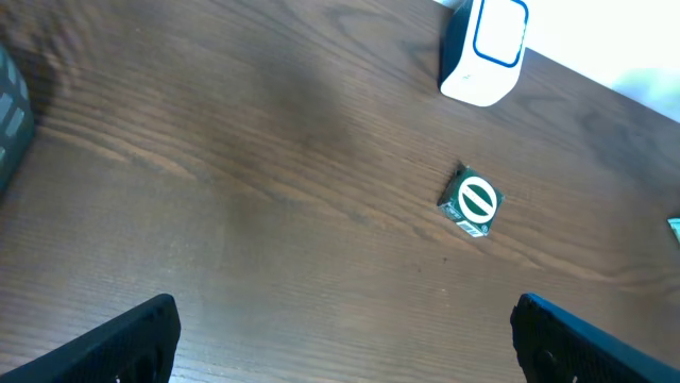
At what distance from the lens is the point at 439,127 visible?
45.1cm

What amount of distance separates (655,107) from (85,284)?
90.8 cm

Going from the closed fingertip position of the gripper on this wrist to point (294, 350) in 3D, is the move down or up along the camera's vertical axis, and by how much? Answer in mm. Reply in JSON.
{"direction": "down", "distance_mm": 118}

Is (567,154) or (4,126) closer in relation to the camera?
(4,126)

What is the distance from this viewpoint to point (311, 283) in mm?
350

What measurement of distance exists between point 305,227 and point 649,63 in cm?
61.5

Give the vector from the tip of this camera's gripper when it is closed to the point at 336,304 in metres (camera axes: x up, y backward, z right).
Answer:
(-0.081, -0.258, -0.006)

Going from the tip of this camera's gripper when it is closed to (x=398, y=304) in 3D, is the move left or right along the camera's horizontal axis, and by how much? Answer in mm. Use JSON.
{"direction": "right", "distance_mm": 62}

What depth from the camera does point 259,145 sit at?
36.3cm

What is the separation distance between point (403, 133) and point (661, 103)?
558 millimetres

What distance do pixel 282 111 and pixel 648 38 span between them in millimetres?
554

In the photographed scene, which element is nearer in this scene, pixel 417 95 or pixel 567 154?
pixel 417 95

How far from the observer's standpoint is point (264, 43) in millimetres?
391

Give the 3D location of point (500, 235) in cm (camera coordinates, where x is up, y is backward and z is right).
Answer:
(-5.6, -44.7, 20.5)

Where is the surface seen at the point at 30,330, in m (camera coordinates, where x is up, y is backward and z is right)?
(-0.107, -0.266, -0.244)

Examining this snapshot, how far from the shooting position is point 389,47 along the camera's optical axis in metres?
0.45

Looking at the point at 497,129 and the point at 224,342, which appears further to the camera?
the point at 497,129

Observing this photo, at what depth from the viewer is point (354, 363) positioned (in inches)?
13.63

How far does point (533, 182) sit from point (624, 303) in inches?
8.84

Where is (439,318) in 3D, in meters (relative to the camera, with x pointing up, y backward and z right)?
(-0.143, -0.391, 0.109)

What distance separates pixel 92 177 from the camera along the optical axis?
11.96 inches

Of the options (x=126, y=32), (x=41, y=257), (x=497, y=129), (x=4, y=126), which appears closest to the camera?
(x=4, y=126)

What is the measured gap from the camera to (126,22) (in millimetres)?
344

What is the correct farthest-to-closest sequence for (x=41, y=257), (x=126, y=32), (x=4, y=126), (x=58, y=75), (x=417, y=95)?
1. (x=417, y=95)
2. (x=126, y=32)
3. (x=58, y=75)
4. (x=41, y=257)
5. (x=4, y=126)

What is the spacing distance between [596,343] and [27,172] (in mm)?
388

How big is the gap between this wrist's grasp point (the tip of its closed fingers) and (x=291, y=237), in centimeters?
26.3

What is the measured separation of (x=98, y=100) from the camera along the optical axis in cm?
31.9
